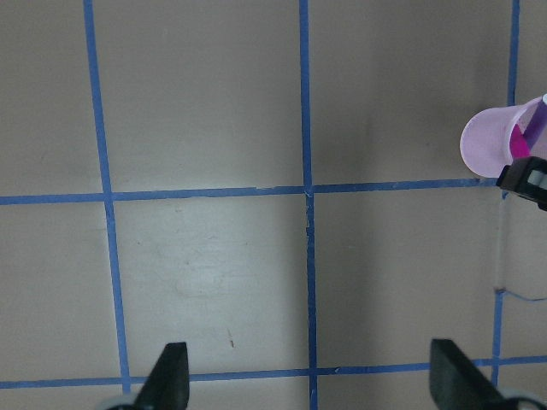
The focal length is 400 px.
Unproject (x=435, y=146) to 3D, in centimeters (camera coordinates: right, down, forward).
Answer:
(18.4, -7.0, 47.5)

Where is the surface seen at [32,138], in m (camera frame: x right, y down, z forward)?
(-0.286, -0.077, 0.459)

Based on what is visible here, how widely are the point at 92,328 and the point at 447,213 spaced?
467mm

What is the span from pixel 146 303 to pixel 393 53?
1.384ft

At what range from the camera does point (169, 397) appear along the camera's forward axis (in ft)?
0.38

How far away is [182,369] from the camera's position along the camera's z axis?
13.0 centimetres

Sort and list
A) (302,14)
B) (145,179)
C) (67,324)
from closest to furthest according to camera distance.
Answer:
(302,14), (145,179), (67,324)

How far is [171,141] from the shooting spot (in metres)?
0.47

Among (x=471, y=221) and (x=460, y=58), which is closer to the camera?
(x=460, y=58)

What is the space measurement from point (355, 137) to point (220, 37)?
190 millimetres

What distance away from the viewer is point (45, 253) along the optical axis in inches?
19.15

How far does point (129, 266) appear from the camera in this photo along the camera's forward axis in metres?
0.49

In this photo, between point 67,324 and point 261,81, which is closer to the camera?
point 261,81

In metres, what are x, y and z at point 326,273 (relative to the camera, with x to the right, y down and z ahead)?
(0.058, 0.085, 0.501)

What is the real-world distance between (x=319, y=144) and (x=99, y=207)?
272 millimetres

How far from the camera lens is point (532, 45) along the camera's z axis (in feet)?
1.49

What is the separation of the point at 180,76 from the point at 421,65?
0.27 m

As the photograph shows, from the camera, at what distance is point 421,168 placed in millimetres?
479

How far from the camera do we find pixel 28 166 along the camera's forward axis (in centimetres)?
46.5

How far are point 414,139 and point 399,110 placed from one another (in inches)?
1.54

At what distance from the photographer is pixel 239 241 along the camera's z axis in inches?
19.29

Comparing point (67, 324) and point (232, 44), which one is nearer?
point (232, 44)

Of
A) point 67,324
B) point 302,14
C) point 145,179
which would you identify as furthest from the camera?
point 67,324
